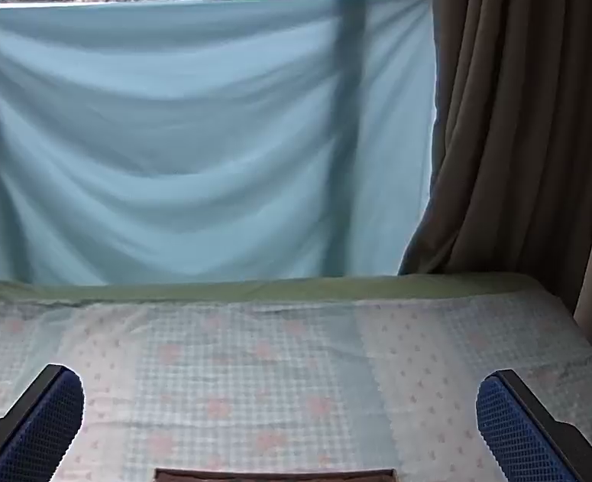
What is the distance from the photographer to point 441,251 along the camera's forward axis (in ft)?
3.704

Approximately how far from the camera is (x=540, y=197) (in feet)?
3.441

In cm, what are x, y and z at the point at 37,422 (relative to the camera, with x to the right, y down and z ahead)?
(-5.6, 3.9, 8.6)

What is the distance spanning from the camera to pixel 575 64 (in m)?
0.843

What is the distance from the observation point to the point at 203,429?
2.422 ft

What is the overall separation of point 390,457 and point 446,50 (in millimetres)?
766

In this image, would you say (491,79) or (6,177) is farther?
(6,177)

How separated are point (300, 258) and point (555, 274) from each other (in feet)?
2.347

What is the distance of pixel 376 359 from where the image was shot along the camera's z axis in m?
0.889

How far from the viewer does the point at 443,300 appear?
3.426 ft

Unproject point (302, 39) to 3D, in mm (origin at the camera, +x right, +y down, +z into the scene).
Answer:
(16, -441, 968)

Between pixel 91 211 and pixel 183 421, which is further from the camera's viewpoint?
pixel 91 211

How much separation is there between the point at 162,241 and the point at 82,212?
22.0 centimetres

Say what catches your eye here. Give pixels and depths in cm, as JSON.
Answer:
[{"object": "bed sheet", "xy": [283, 351], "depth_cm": 91.0}, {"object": "blue cloth", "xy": [176, 137], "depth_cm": 104.8}]

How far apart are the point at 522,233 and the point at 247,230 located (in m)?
0.687

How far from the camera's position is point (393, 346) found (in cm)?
91.6

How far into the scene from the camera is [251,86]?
3.305 ft

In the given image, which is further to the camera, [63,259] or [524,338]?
[63,259]
